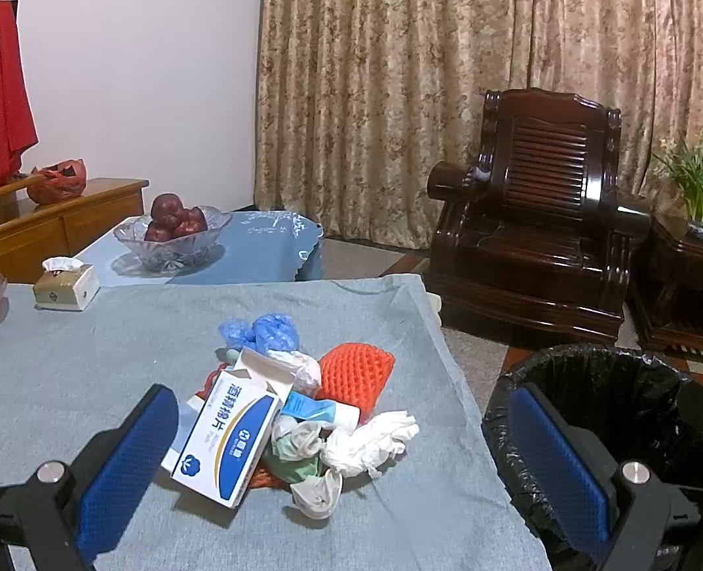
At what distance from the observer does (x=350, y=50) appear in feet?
7.03

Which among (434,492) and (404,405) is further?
(404,405)

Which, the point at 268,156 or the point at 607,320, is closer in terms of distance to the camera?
the point at 607,320

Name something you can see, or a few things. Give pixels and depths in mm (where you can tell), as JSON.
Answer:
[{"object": "fruit bowl", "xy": [171, 235], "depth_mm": 791}, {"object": "dark wooden armchair", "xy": [531, 235], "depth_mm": 1604}, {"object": "tissue box", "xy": [65, 287], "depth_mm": 591}, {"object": "orange foam net", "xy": [360, 374]}]

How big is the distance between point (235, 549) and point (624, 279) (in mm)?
1393

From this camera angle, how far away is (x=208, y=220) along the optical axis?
0.88 m

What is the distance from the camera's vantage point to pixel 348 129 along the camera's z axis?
7.648ft

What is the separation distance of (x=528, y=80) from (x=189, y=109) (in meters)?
1.89

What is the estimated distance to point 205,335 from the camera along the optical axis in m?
0.56

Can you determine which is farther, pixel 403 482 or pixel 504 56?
pixel 504 56

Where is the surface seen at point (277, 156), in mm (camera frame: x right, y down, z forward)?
(-507, -883, 2640)

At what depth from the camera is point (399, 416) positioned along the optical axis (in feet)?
1.19

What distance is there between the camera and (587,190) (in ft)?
5.32

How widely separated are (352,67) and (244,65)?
77.3 cm

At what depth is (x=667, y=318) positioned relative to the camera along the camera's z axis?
1280 mm

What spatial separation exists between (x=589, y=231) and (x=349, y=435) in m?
1.74

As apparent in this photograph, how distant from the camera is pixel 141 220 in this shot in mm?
840

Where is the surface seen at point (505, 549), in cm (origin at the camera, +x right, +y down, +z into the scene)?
(12.5, 21.4, 25.7)
